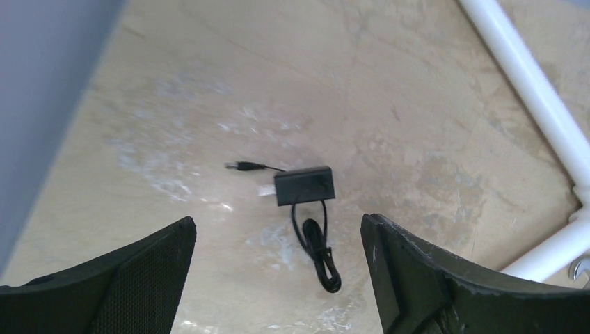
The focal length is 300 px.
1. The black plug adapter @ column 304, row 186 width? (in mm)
Somewhere near 26 millimeters.
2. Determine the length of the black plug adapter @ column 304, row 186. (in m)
Roughly 0.046 meters.
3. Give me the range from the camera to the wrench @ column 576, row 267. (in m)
Roughly 0.290 meters.
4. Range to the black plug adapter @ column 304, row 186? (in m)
The camera is 0.242 meters from the black plug adapter @ column 304, row 186.
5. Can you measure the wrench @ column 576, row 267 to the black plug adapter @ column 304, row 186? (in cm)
approx 28.4 centimeters
